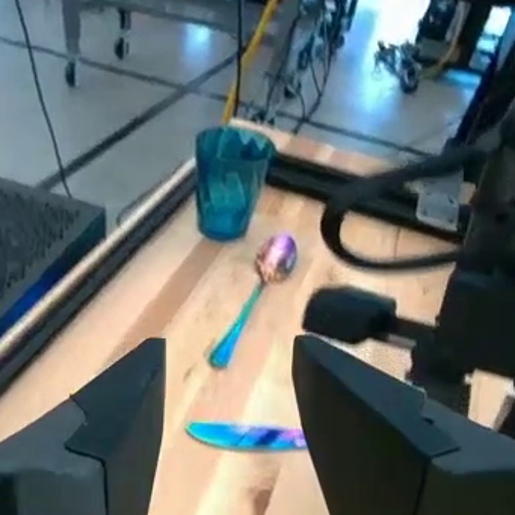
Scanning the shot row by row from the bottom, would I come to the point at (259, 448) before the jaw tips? yes
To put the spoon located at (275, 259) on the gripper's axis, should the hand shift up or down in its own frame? down
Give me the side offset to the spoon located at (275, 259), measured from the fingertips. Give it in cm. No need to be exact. right 8
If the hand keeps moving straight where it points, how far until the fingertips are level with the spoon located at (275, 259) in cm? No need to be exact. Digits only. 42
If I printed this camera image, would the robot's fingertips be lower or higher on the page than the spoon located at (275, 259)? lower
